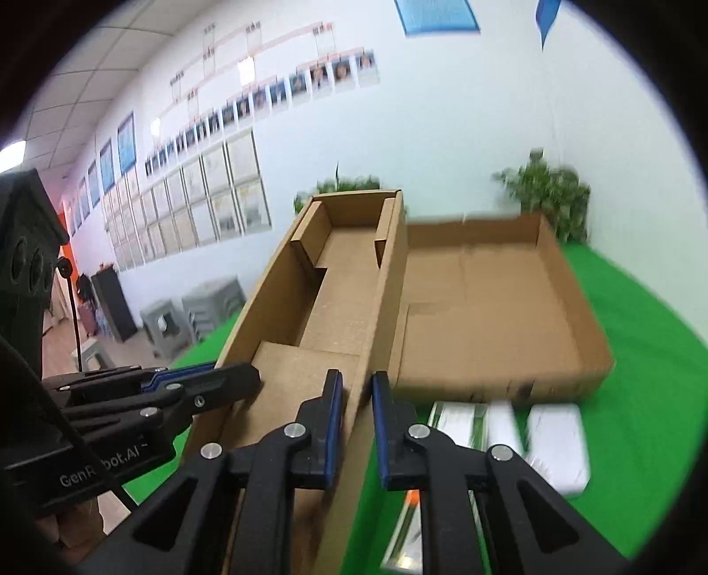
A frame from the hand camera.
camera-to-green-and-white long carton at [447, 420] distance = 24.1 cm.
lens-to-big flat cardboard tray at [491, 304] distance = 38.1 cm.
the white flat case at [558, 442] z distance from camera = 18.2 cm.
